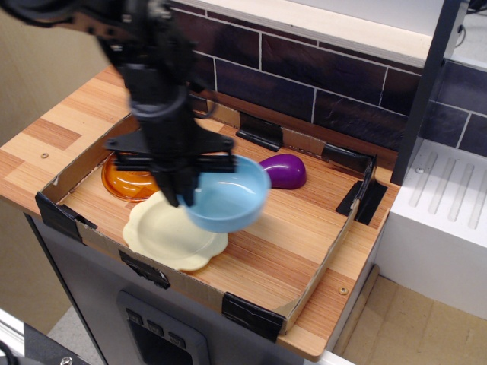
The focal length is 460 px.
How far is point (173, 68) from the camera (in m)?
0.291
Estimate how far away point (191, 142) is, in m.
0.353
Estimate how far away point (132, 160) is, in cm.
37.2
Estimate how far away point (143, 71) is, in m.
0.291
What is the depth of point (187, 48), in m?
0.307
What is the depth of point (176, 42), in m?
0.290
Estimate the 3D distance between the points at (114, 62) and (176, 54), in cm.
4.2
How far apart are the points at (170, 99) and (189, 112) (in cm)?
4.6
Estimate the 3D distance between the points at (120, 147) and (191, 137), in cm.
5.5
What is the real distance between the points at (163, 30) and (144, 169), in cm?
13.6
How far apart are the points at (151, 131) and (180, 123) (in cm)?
2.2
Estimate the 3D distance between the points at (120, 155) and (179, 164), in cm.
4.8
